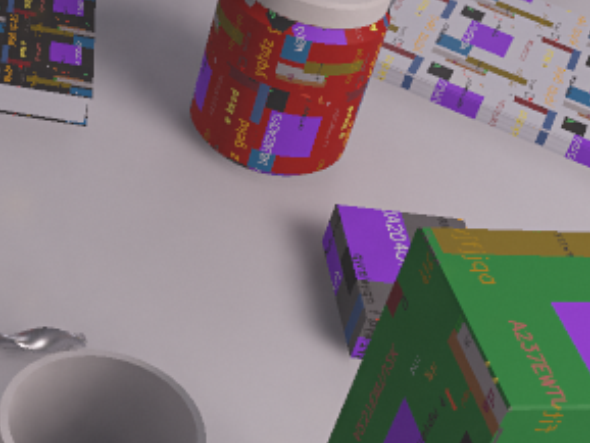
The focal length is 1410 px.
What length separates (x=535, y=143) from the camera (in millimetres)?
859

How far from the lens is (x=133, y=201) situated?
2.347 feet

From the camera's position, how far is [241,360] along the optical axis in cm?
64.6

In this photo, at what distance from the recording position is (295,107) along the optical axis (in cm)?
73.0

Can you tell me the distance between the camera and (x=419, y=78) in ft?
2.829
